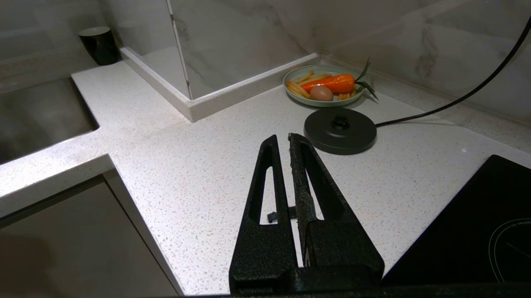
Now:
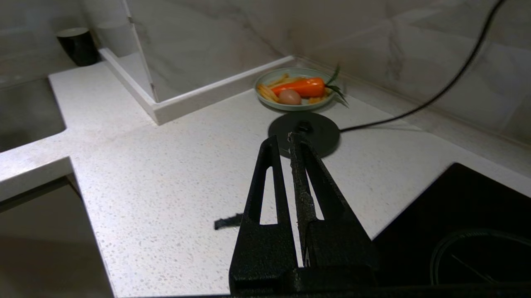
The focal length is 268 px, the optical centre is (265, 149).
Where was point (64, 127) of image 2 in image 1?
[97, 125]
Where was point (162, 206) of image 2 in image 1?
[212, 201]
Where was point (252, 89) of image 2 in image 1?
[280, 86]
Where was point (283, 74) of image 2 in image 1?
[309, 71]
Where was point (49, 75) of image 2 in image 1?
[72, 74]
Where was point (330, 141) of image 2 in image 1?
[368, 136]
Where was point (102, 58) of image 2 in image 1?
[123, 57]
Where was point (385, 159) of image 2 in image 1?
[423, 152]
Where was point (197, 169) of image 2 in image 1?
[239, 164]
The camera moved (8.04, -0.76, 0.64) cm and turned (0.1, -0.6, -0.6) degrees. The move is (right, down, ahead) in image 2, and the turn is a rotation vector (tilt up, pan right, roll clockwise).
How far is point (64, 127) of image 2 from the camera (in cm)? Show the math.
Same point in image 1: (97, 125)
Lens distortion: small
With the camera's turn undone = (97, 125) rotated by (-0.1, 0.6, 0.6) degrees = (101, 124)
Disparity in x = 101 - 64 = 37 px
Pixels from centre = 101 - 265 = -164 px
Depth = (focal length * move right - pixels from centre * move ahead) / disparity = (268 * 8.04 - (-164) * 0.64) / 37 = (2154.72 - (-104.96)) / 37 = 2259.68 / 37 = 61.1 cm
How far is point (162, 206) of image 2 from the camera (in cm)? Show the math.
Same point in image 1: (212, 201)
Lens distortion: small
With the camera's turn undone = (212, 201) rotated by (-0.1, 0.6, 0.6) degrees = (214, 201)
Disparity in x = 214 - 162 = 52 px
Pixels from centre = 214 - 265 = -51 px
Depth = (focal length * move right - pixels from centre * move ahead) / disparity = (268 * 8.04 - (-51) * 0.64) / 52 = (2154.72 - (-32.64)) / 52 = 2187.36 / 52 = 42.1 cm
